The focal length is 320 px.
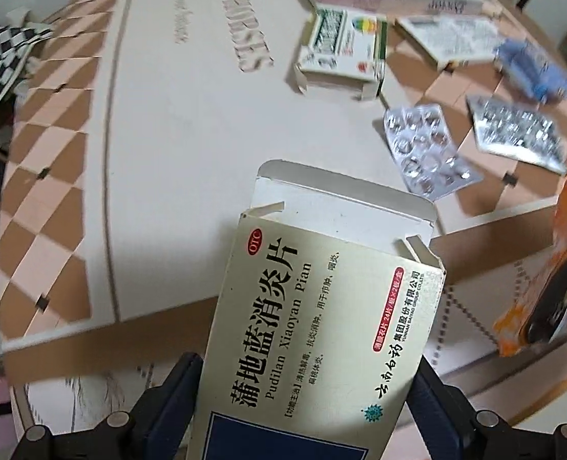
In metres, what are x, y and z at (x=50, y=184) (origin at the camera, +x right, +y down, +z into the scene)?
(-0.207, -0.048, 0.223)

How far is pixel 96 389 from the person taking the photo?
0.559 ft

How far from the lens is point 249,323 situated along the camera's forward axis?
9.2 centimetres

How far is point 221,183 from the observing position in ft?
0.689

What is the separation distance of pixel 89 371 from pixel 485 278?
0.283 meters

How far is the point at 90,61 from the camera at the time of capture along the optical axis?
0.274 meters

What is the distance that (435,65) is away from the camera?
240mm

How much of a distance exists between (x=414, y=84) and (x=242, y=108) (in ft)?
0.473

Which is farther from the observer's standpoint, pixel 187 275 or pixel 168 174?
pixel 168 174

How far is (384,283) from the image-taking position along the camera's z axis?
0.296 ft

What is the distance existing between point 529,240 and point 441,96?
0.138 m

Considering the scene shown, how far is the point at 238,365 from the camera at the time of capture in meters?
0.091

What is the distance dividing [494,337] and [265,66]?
10.73 inches

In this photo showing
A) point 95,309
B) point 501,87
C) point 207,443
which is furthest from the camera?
point 501,87

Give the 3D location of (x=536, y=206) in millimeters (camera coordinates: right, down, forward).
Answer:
(203, -27, 195)

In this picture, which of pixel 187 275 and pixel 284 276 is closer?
pixel 284 276

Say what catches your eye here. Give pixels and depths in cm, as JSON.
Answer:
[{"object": "cream medicine box", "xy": [314, 333], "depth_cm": 9.1}, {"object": "patterned tablecloth", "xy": [176, 128], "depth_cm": 22.8}]

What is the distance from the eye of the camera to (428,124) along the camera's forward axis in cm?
21.8
